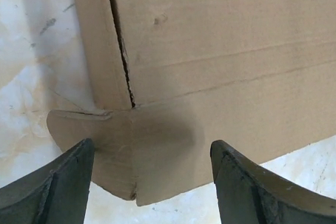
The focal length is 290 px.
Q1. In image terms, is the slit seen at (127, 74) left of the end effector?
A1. yep

